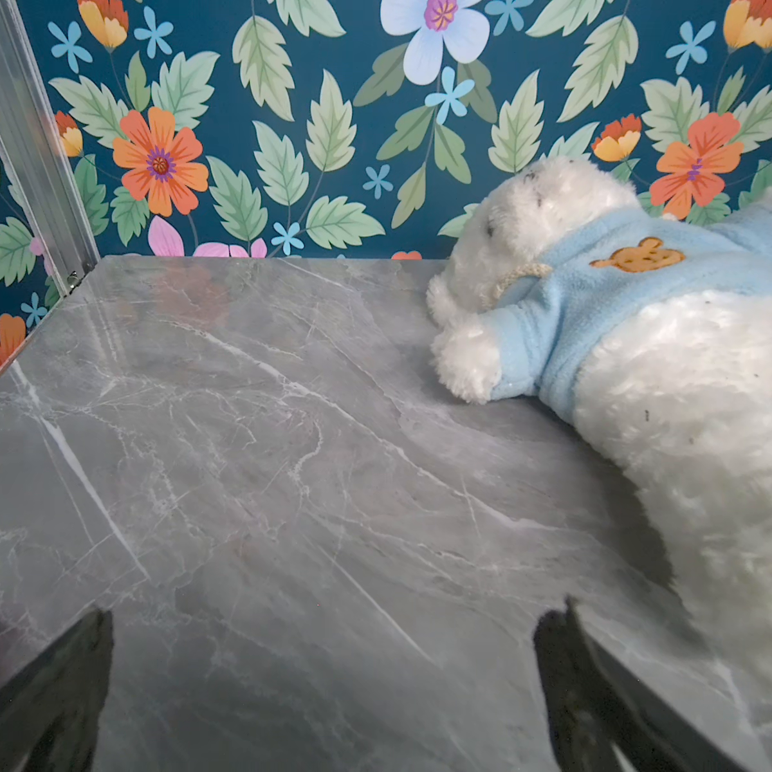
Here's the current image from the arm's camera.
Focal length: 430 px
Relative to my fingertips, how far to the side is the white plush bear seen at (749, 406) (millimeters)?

right 170 millimeters

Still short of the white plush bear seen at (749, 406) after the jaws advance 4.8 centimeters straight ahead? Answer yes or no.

yes

